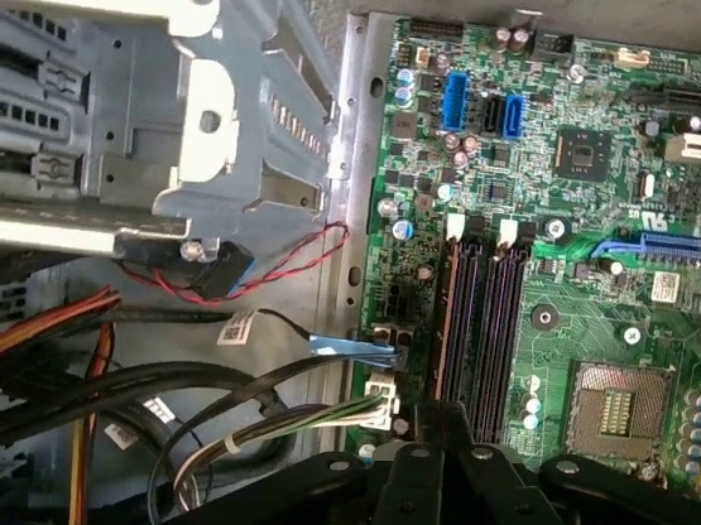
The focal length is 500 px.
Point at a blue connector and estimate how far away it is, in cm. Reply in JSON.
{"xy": [452, 119], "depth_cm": 20.9}
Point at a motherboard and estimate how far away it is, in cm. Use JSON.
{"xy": [587, 266], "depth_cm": 21.4}
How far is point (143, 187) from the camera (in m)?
0.227
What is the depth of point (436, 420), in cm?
14.2
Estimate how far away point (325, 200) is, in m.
0.205
